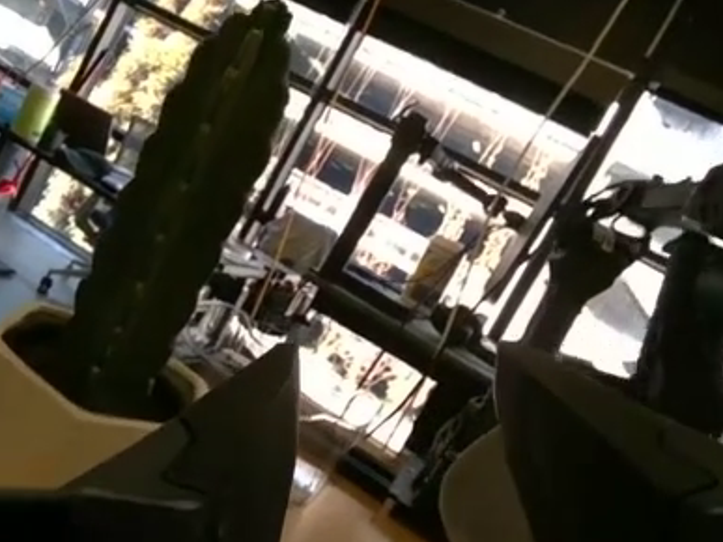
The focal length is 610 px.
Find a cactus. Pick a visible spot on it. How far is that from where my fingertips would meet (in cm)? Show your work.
Where the fingertips would meet: pixel (384, 372), depth ≈ 11.0 cm
Cactus: pixel (208, 146), depth ≈ 32.5 cm
Ahead = object depth − fingertip depth = 32.5 − 11.0 = 21.5 cm
Right of the fingertips ≈ -7.5 cm
Down from the fingertips ≈ -8.4 cm
Distance = √(ahead² + right² + down²) = √(21.5² + (-7.5)² + (-8.4)²) = 24.3 cm
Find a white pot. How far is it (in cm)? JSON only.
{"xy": [21, 440], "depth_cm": 30.7}
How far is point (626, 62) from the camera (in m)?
3.15
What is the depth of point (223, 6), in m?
3.60
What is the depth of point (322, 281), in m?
1.24
